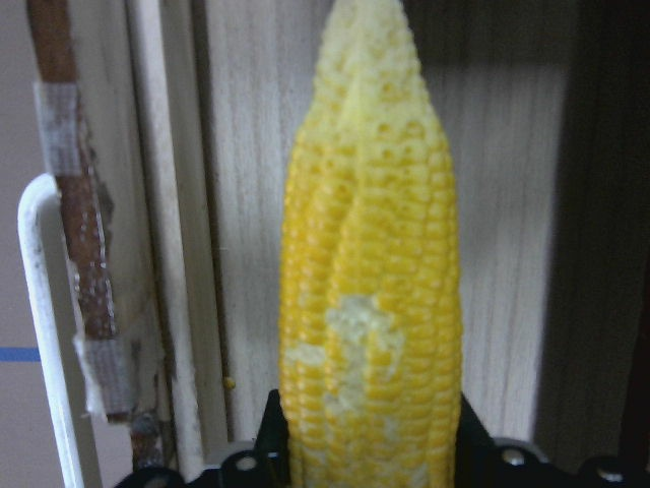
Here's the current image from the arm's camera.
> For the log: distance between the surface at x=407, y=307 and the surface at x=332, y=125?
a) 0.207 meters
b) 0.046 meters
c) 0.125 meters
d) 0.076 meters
b
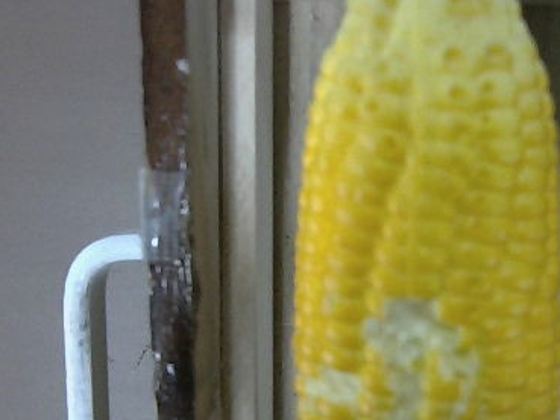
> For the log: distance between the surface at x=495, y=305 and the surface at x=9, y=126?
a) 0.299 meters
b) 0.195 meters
a
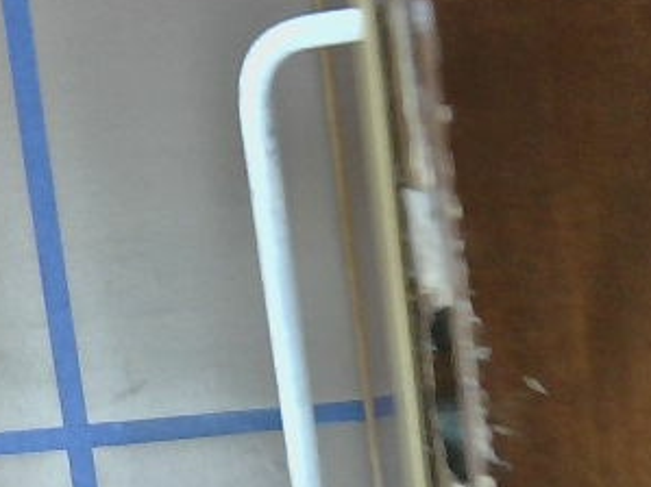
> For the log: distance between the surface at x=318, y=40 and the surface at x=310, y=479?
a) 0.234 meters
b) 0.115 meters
b
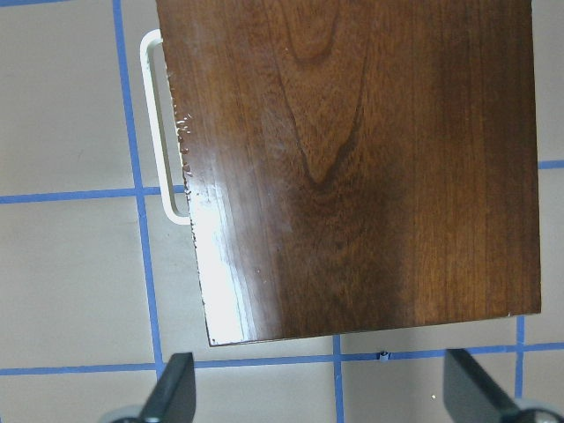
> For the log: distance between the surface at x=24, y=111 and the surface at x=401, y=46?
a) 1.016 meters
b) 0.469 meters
b
